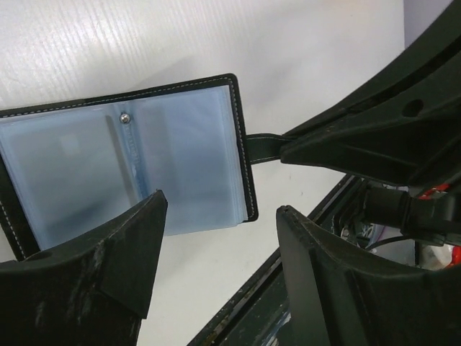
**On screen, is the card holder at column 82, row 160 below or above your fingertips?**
above

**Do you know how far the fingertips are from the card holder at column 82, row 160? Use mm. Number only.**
87

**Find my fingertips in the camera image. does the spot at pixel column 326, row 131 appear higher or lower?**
higher

